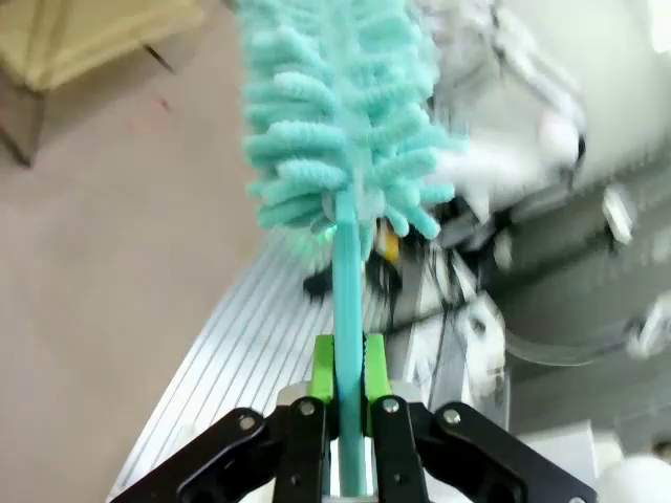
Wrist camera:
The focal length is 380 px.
[request] Along the viewing direction, how far away is the duster at x=338, y=135? Give it in feet.
[reply] 0.4 ft from the camera.
[request] How far apart, point to point, are the point at x=577, y=272 and the duster at x=338, y=135? Give it in feet.
[reply] About 10.9 ft apart.
[request] how far behind the point at x=601, y=321, depth-wise, is the point at x=577, y=272? Give it in feet.
[reply] About 1.3 ft.
